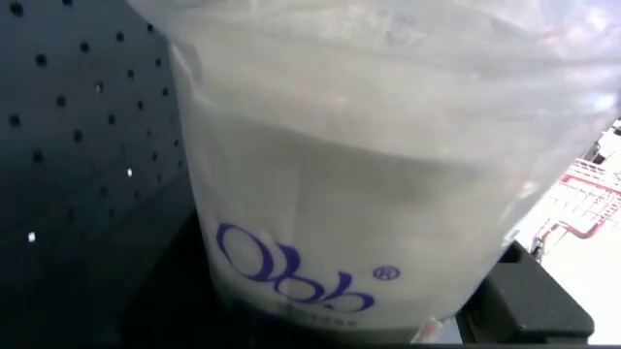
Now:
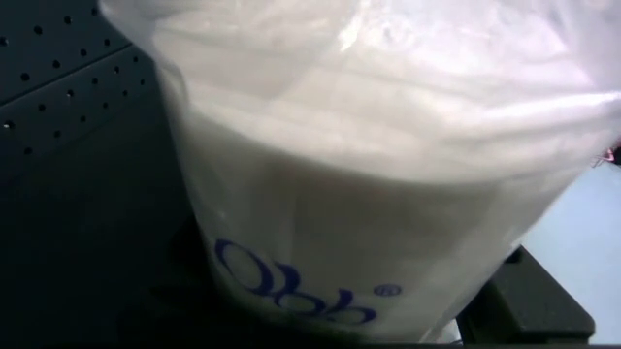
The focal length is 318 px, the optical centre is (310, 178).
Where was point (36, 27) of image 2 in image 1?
[138, 100]
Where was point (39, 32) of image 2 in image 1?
[139, 104]
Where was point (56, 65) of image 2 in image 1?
[147, 131]
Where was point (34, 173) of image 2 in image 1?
[113, 235]
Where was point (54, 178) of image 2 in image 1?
[131, 243]
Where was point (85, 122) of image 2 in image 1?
[161, 182]
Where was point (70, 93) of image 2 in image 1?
[153, 156]
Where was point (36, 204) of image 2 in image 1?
[115, 271]
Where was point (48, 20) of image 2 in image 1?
[148, 93]
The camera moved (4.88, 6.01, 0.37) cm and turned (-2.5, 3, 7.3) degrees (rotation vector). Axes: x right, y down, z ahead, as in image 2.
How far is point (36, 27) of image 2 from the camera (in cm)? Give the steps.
Same point in image 1: (138, 100)
Lens distortion: small
Without the rotation = (138, 100) rotated by (2.5, -3, -7.3) degrees = (104, 107)
Disparity in y = 107 − 27 = 80 px
Pixels from centre = 107 − 178 = -71 px
Depth = (focal length × move down − pixels from centre × move ahead) ÷ disparity = (318 × 6.01 − (-71) × 0.37) ÷ 80 = (1911.18 − (-26.27)) ÷ 80 = 1937.45 ÷ 80 = 24.2 cm
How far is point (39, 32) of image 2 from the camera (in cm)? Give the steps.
Same point in image 1: (139, 104)
Lens distortion: small
Without the rotation = (139, 104) rotated by (2.5, -3, -7.3) degrees = (106, 111)
Disparity in y = 111 − 32 = 79 px
Pixels from centre = 111 − 178 = -67 px
Depth = (focal length × move down − pixels from centre × move ahead) ÷ disparity = (318 × 6.01 − (-67) × 0.37) ÷ 79 = (1911.18 − (-24.79)) ÷ 79 = 1935.97 ÷ 79 = 24.5 cm
